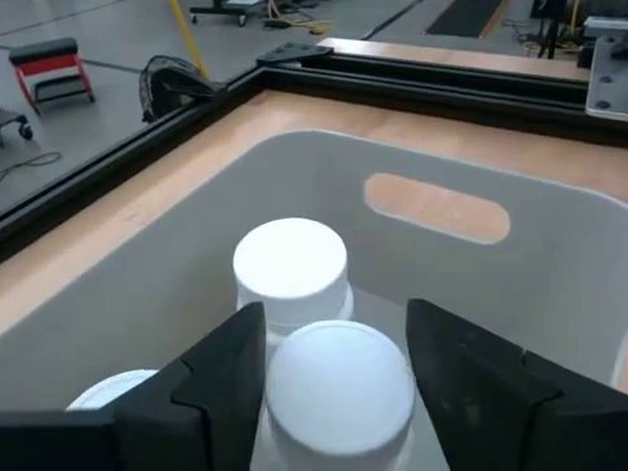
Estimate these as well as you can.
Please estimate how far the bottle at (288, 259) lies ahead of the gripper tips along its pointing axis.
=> The bottle at (288, 259) is 16 millimetres ahead.
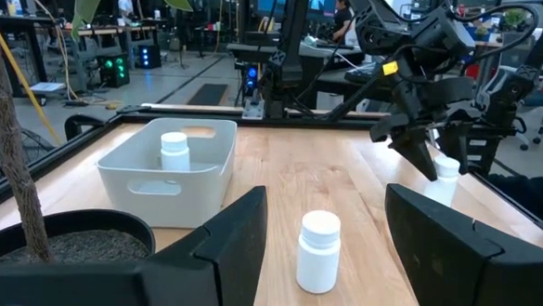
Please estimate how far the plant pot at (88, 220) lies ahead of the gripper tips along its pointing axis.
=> The plant pot at (88, 220) is 114 millimetres ahead.
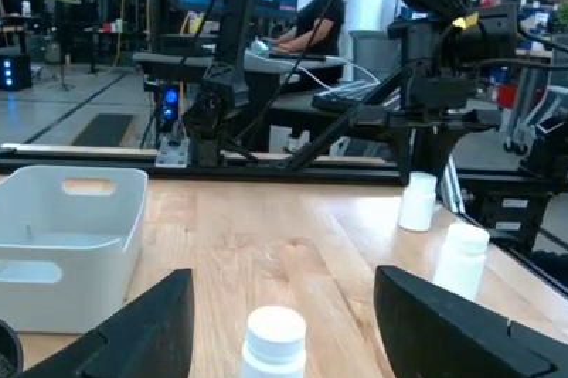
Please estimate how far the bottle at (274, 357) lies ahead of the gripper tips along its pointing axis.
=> The bottle at (274, 357) is 132 millimetres ahead.
